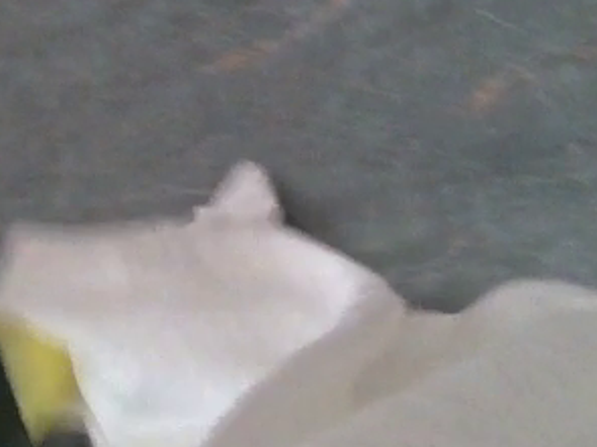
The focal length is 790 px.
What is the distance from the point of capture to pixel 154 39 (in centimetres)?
53.2

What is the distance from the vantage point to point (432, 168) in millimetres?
392

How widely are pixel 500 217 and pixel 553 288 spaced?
50mm

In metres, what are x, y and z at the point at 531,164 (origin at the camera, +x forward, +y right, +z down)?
(0.366, 0.101, -0.025)

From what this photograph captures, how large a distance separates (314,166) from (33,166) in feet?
0.826

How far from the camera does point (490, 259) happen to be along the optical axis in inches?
14.35

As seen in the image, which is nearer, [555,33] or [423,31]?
[555,33]

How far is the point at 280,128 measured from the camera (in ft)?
1.481

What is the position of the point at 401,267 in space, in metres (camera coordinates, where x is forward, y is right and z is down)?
(0.387, 0.048, 0.022)

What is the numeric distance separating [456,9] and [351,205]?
10.9 centimetres

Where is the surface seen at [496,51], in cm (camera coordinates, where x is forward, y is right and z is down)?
(39.0, 9.2, -8.0)

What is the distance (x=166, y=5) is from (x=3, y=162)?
18.6 centimetres

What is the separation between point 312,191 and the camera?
1.404 feet

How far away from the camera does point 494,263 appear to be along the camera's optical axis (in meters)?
0.364

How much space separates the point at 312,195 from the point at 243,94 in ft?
0.285

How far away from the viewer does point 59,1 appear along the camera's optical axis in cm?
60.7

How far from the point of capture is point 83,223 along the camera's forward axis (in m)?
0.528

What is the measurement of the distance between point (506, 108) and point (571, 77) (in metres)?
0.030

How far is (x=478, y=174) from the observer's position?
0.379m
